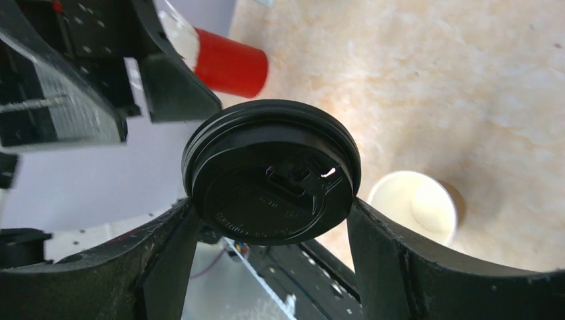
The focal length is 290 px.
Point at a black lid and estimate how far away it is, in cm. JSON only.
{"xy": [271, 163], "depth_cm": 12.1}
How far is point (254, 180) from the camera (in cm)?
12.7
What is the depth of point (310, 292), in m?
0.488
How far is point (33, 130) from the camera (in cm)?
15.6
